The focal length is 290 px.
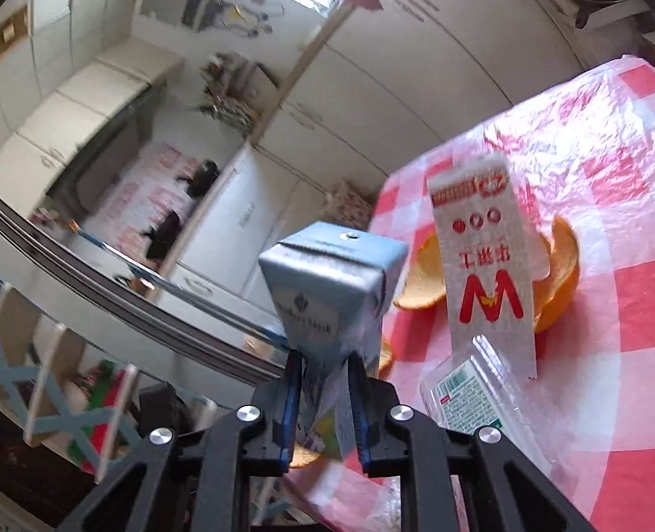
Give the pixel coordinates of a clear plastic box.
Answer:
[470, 397]

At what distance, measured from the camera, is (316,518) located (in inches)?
7.80

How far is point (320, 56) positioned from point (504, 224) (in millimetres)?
1124

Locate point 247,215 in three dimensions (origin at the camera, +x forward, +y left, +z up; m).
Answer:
(1.384, 0.400, 0.258)

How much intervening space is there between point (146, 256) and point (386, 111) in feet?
4.499

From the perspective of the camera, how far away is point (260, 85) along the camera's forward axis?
1.551 meters

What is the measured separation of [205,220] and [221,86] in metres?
1.064

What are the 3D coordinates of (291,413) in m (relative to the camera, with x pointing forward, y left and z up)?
(0.079, 0.011, -0.045)

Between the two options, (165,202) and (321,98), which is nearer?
(321,98)

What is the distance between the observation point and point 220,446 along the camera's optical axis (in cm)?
5.9

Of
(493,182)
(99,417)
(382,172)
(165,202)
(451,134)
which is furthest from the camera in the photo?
(165,202)

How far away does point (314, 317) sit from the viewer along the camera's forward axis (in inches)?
3.76

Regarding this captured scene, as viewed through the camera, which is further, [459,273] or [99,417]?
[99,417]

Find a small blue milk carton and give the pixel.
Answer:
[330, 280]

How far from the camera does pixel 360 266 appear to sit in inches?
3.49

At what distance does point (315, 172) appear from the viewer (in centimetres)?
151.9

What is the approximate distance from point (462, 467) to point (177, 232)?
5.271ft

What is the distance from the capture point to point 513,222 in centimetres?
15.1

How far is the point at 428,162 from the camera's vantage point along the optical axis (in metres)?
0.388
